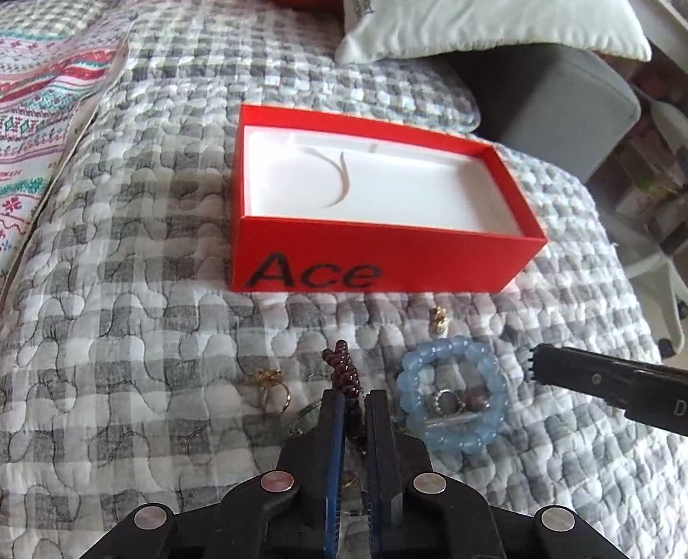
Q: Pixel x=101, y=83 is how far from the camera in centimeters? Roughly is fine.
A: ~31 cm
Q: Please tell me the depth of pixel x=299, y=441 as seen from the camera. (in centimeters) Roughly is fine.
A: ~9 cm
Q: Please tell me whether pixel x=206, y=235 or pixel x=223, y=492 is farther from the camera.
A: Pixel x=206, y=235
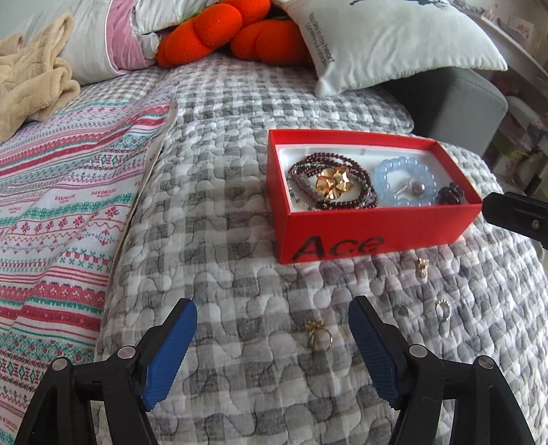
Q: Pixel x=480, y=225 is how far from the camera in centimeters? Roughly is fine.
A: ~23 cm
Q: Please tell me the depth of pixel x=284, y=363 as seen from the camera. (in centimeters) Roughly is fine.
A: ~14 cm
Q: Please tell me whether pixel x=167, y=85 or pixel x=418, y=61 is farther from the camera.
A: Pixel x=167, y=85
